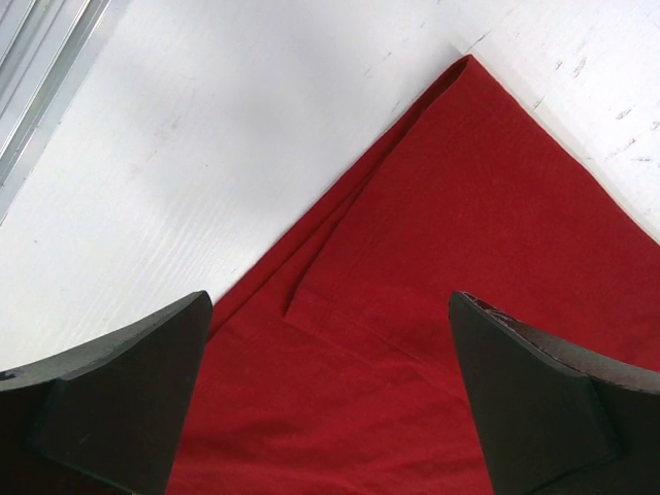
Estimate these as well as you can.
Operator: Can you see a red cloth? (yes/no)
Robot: Yes.
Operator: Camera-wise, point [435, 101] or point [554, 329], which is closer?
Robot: The nearer one is point [435, 101].
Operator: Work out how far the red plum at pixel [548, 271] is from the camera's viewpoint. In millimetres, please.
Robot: This image doesn't seem to have a red plum in it.
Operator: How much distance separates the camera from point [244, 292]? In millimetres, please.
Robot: That's 236 millimeters.
